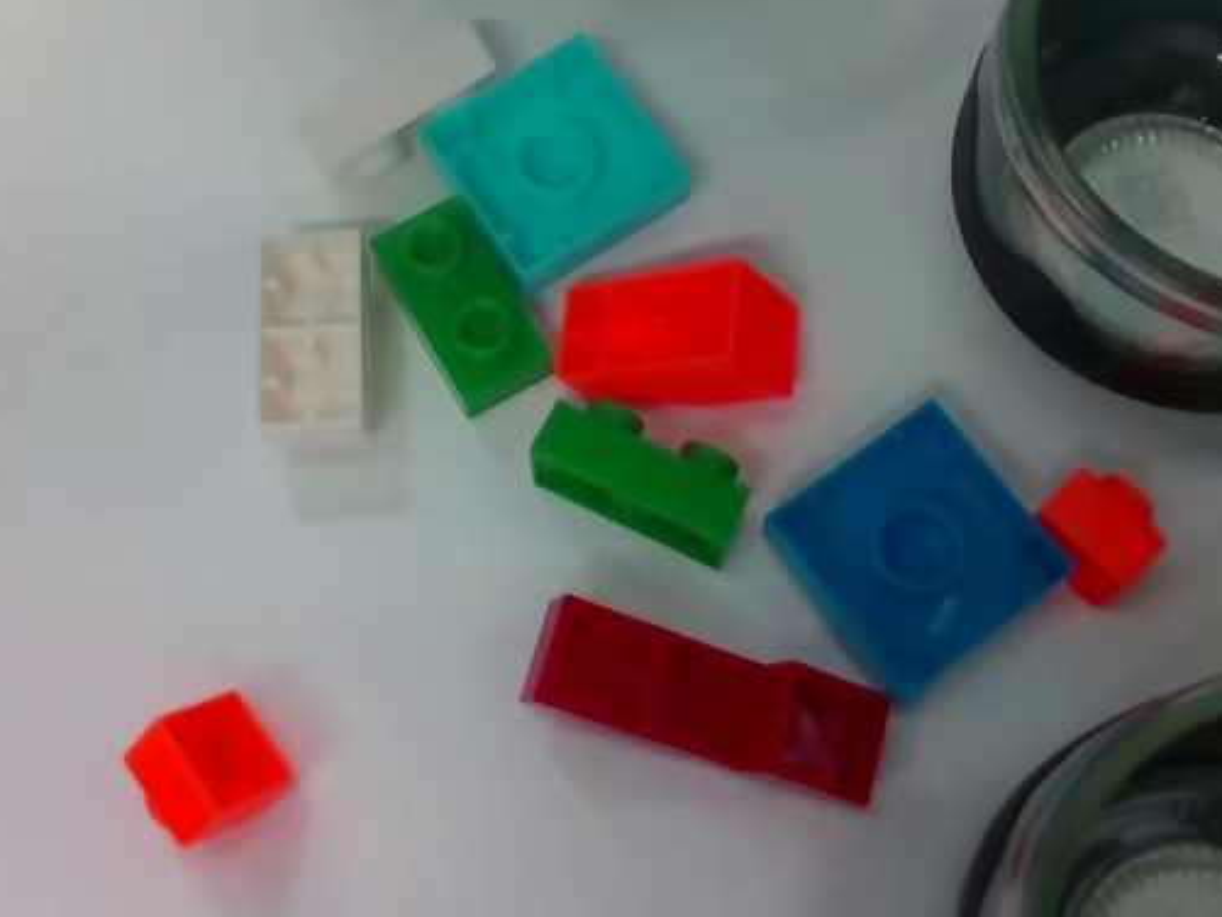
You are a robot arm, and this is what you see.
Judging by eye, the cups at x=1186, y=140 are 242 millimetres from the camera.
The physical length of the blocks at x=662, y=476 comes to roughly 32 millimetres.
The physical width of the blocks at x=662, y=476 comes out to 13 millimetres.
From the viewpoint of this photo, the white table at x=28, y=40 is 252 millimetres away.
The blocks at x=662, y=476 lie at roughly 212 millimetres from the camera.
